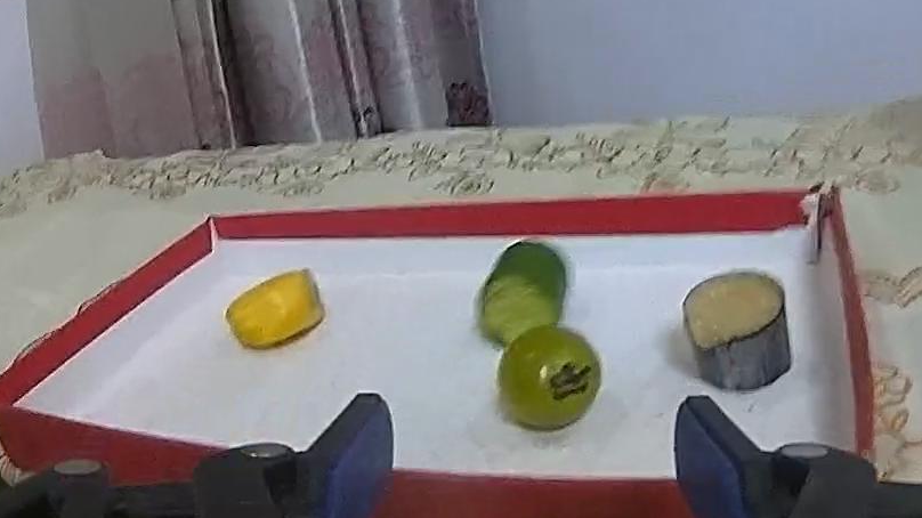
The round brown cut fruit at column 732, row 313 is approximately 3.3 cm in width.
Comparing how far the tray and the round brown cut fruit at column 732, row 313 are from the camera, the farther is the tray.
